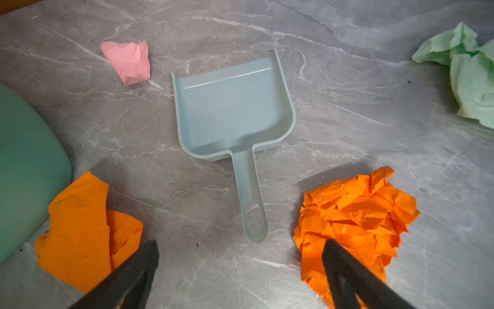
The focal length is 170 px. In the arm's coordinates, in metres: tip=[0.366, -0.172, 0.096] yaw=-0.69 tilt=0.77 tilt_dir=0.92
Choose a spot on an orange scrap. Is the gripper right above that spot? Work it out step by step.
Orange scrap: at (357, 211)
Where the gripper would land: (242, 232)
Error right in the image ≈ 0.103 m
Error up in the image ≈ 0.017 m
Image right, in the arm's axes = (cos(yaw), sin(yaw)) = (cos(-0.69), sin(-0.69)) = (0.771, -0.637)
Image up, in the arm's axes = (-sin(yaw), cos(yaw)) = (0.637, 0.771)
Move = error right × image right + error up × image up = 0.103 × (0.771, -0.637) + 0.017 × (0.637, 0.771) = (0.090, -0.053) m
Target = tip + move = (0.366, -0.172) + (0.090, -0.053) = (0.456, -0.225) m
Length of the move = √(0.090² + (-0.053)²) = 0.104 m
Lined up (within 0.02 m)? 0.104 ≥ 0.02, so no
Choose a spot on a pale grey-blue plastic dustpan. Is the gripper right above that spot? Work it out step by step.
Pale grey-blue plastic dustpan: at (234, 105)
Where the gripper would land: (242, 232)
Error right in the image ≈ -0.008 m
Error up in the image ≈ 0.129 m
Image right, in the arm's axes = (cos(yaw), sin(yaw)) = (cos(-0.69), sin(-0.69)) = (0.771, -0.637)
Image up, in the arm's axes = (-sin(yaw), cos(yaw)) = (0.637, 0.771)
Move = error right × image right + error up × image up = -0.008 × (0.771, -0.637) + 0.129 × (0.637, 0.771) = (0.076, 0.105) m
Target = tip + move = (0.366, -0.172) + (0.076, 0.105) = (0.442, -0.067) m
Length of the move = √(0.076² + 0.105²) = 0.130 m
Lined up (within 0.02 m)? 0.130 ≥ 0.02, so no
